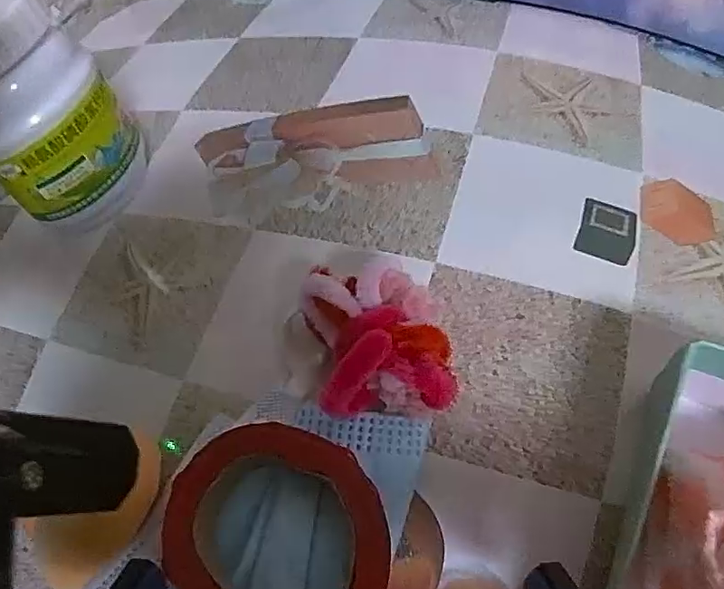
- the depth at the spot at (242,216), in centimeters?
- Roughly 20.5 centimeters from the viewpoint.
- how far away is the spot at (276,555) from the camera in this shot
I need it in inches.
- Maybe 4.7 inches.
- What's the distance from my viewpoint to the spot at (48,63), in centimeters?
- Roughly 15.8 centimeters.
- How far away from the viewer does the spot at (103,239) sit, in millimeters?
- That's 211 millimeters.
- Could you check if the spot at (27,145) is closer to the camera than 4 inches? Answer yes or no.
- no
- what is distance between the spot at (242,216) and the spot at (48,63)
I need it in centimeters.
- Roughly 9.3 centimeters in a straight line.
